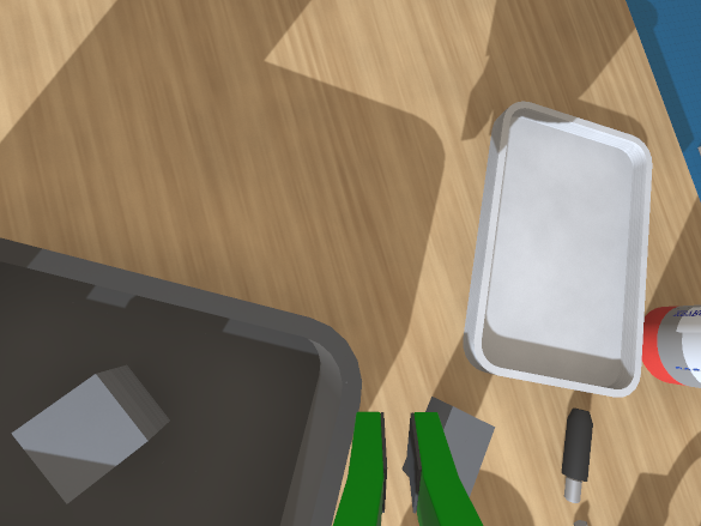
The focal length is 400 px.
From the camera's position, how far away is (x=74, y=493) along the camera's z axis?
168 mm

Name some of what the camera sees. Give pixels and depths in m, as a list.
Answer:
- plug [576,453]: 0.239 m
- block [461,440]: 0.210 m
- bin [201,381]: 0.217 m
- cube [91,430]: 0.173 m
- tray [561,254]: 0.268 m

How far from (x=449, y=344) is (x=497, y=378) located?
3.8cm

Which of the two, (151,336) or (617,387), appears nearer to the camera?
(151,336)

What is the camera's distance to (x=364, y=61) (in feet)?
0.872

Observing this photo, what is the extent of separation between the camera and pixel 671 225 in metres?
0.292

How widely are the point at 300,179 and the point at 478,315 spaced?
0.450 feet

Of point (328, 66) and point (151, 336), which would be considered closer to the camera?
point (151, 336)

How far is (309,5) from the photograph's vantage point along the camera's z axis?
26.4 cm

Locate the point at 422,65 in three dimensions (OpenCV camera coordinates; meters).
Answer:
(0.050, -0.137, 0.273)

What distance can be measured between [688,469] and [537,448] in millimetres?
116

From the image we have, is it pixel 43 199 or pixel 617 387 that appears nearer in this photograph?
pixel 43 199

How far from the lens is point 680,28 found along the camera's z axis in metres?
1.459

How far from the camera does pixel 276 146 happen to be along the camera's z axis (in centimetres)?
24.6

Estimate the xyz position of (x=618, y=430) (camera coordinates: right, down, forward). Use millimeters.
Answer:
(179, 112, 260)

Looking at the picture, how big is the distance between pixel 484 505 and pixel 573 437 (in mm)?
68

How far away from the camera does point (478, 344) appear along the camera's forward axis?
0.236 m

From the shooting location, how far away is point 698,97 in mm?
1425
